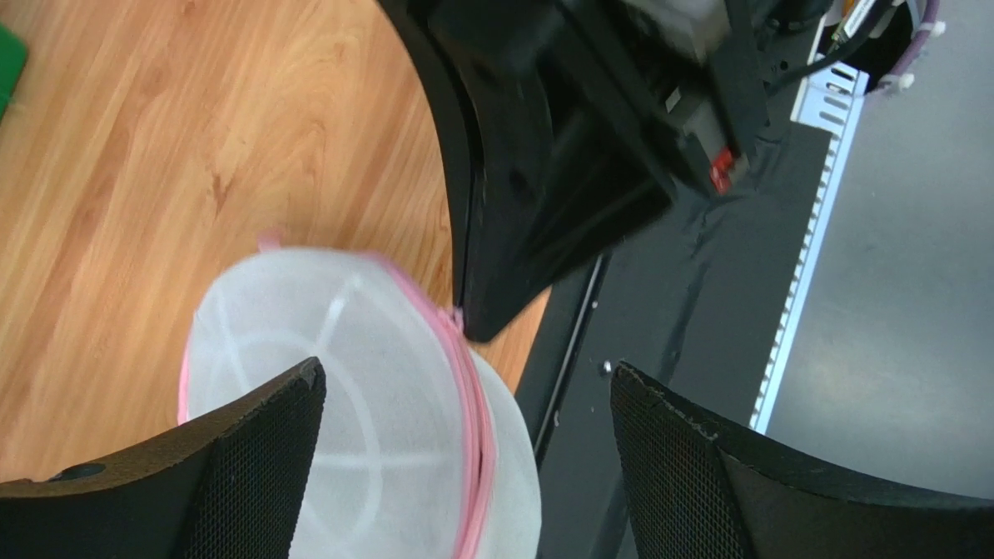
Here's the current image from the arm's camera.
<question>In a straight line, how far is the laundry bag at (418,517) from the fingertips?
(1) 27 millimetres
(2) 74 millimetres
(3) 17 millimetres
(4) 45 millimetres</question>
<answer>2</answer>
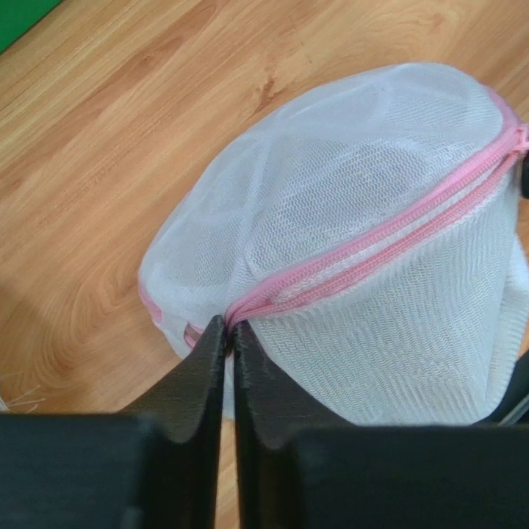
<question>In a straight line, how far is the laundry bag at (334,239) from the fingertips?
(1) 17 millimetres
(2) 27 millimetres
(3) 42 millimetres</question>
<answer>3</answer>
